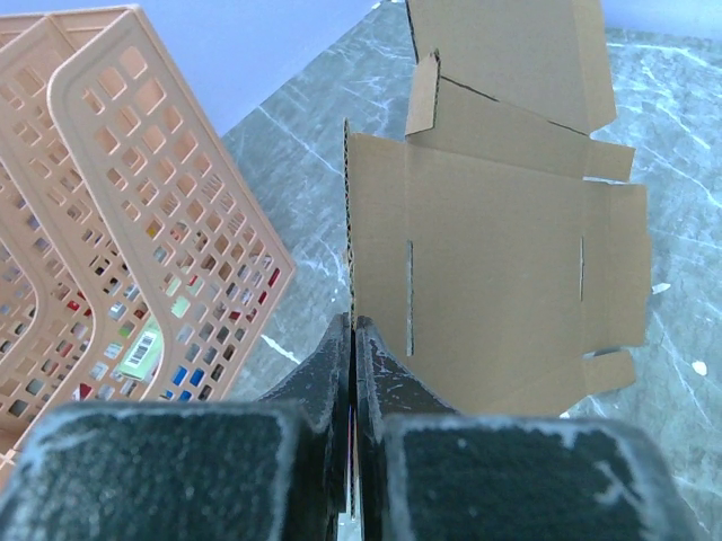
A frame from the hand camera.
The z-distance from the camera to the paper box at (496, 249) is 23.0 cm.
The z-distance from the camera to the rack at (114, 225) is 27.3 cm.
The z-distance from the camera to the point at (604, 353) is 33.7 cm.
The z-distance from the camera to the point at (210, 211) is 34.6 cm.
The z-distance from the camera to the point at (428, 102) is 18.0 cm.
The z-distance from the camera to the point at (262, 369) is 41.4 cm.
